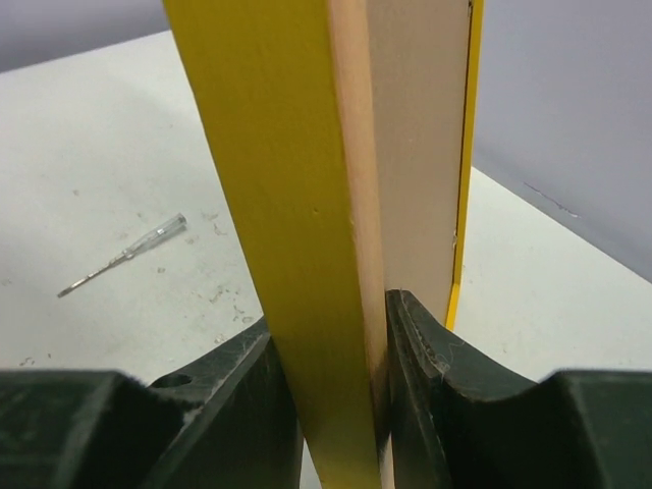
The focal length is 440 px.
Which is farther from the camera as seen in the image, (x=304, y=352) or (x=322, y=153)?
(x=304, y=352)

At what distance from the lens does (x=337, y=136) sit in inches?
2.39

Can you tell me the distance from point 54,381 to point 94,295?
428 millimetres

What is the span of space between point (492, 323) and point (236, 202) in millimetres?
478

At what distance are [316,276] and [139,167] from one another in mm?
508

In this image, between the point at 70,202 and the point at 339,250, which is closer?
the point at 339,250

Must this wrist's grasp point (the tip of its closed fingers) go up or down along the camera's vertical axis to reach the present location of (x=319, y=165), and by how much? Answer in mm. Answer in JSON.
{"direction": "up", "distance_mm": 29}

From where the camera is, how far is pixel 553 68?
576 mm

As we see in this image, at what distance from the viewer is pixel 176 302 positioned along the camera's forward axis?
42.9cm

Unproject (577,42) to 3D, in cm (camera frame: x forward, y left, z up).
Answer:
(54.2, -32.3, 26.0)

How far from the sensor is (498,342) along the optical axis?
1.564 ft

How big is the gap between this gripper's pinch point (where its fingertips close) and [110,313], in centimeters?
33.1

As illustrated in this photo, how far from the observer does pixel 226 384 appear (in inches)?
2.86

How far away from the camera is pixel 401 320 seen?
0.108m

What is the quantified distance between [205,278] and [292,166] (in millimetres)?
406

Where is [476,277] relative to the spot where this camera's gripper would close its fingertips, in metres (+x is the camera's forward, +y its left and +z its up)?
(0.384, -0.178, -0.023)

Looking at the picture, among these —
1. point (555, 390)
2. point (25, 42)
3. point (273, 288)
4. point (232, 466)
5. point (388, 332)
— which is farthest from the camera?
point (25, 42)

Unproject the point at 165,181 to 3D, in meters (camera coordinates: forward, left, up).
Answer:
(0.524, 0.185, 0.073)

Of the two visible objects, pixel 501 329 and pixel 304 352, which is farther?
pixel 501 329

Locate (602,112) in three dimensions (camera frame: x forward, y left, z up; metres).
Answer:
(0.564, -0.371, 0.177)

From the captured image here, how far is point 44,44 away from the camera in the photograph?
0.638 meters

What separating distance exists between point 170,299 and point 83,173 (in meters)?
0.193

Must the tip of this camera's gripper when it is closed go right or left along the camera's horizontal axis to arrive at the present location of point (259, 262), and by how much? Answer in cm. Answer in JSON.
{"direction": "left", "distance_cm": 1.9}

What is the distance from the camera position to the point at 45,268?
0.424m

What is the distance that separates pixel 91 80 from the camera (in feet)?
1.998

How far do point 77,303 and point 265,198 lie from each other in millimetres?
404

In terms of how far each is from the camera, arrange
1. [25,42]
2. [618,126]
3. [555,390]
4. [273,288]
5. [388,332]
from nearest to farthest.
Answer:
[555,390], [273,288], [388,332], [618,126], [25,42]
